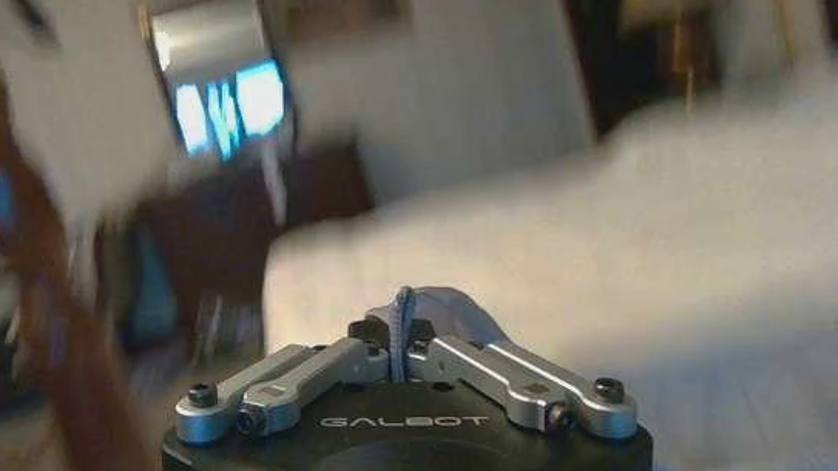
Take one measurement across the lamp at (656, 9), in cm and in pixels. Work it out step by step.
Real span ~ 37.3 cm
Edge pixels: (623, 11), (709, 6)
Apparent span = sqrt((709 - 623)**2 + (11 - 6)**2) = 86 px
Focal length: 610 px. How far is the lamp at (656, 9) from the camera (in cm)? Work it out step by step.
Depth = focal length * real span / apparent span = 610 * 37.3 / 86 = 264.6 cm
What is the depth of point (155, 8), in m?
3.49
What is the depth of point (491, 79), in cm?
383.2
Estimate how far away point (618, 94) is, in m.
3.71
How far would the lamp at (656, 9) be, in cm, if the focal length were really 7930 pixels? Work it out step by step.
Depth = focal length * real span / apparent span = 7930 * 37.3 / 86 = 3439.4 cm
